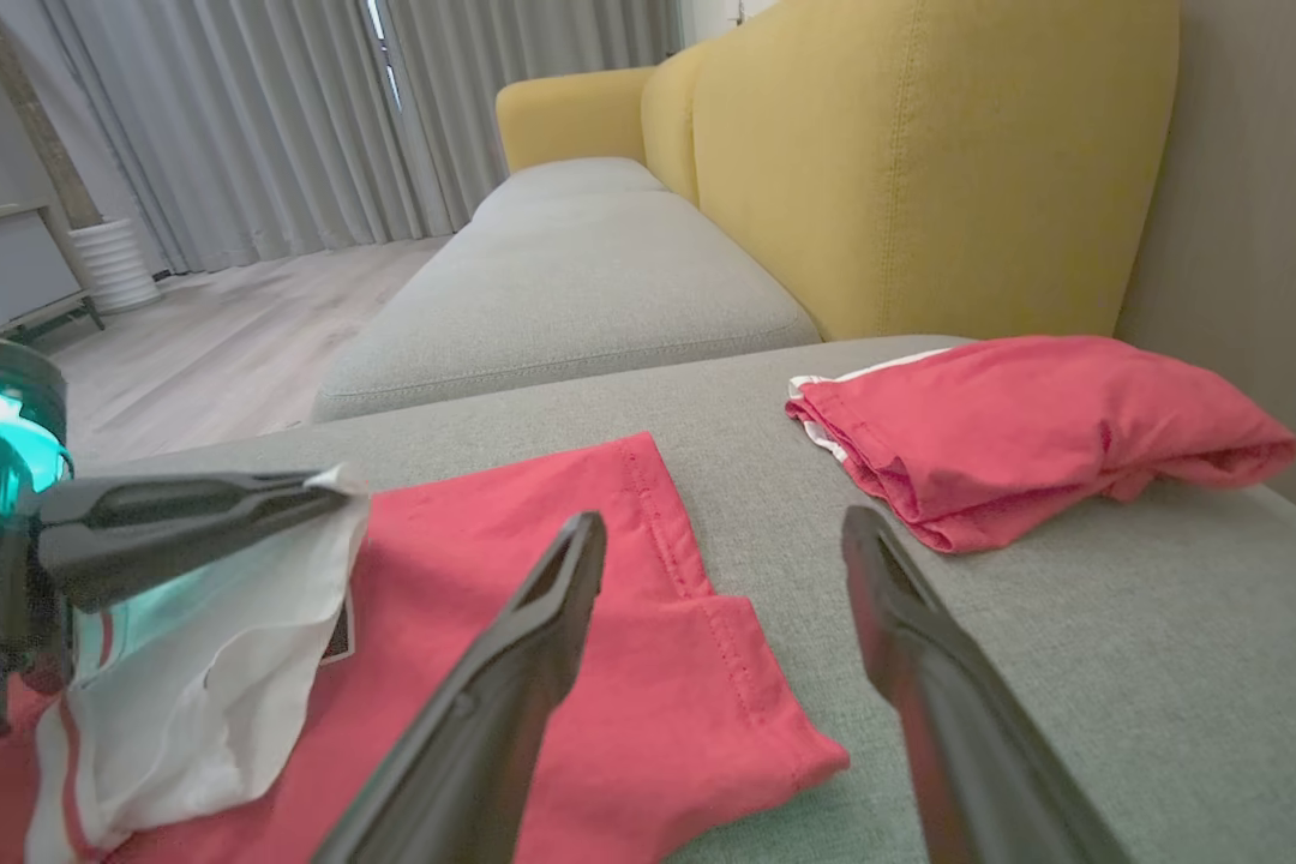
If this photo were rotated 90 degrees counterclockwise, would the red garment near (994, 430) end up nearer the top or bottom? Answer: top
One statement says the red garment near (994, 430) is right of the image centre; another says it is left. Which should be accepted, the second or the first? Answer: the first
